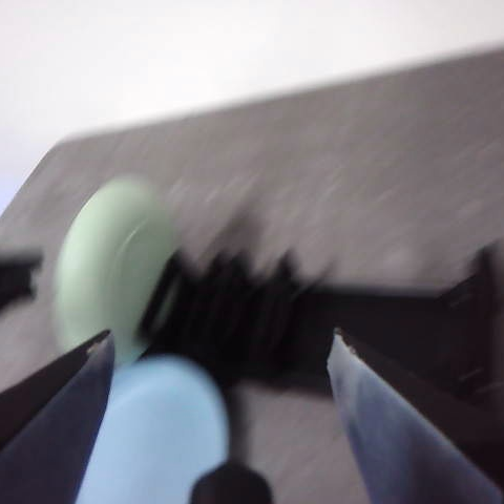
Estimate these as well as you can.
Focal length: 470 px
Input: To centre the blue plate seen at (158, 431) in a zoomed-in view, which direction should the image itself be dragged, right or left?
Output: right
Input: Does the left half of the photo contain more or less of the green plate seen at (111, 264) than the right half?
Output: more
